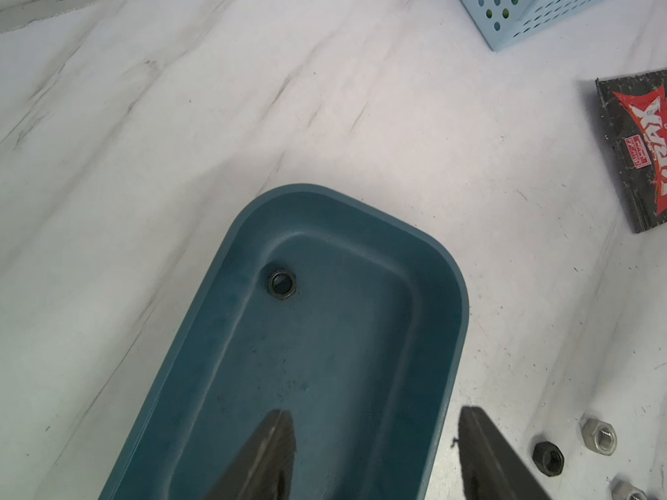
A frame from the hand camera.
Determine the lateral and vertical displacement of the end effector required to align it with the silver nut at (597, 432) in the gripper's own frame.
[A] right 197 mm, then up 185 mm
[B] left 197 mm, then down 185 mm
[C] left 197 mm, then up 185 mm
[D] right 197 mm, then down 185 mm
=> [D]
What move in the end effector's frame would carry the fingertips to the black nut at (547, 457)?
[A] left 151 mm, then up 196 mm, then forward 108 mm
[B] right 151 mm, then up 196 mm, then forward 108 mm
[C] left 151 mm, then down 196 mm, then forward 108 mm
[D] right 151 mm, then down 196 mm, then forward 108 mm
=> [D]
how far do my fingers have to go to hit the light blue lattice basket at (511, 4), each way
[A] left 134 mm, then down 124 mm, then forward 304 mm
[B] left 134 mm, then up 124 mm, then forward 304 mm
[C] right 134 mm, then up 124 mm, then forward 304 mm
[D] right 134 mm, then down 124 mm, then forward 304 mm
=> [C]
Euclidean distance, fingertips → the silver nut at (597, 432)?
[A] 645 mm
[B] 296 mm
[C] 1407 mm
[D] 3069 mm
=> [B]
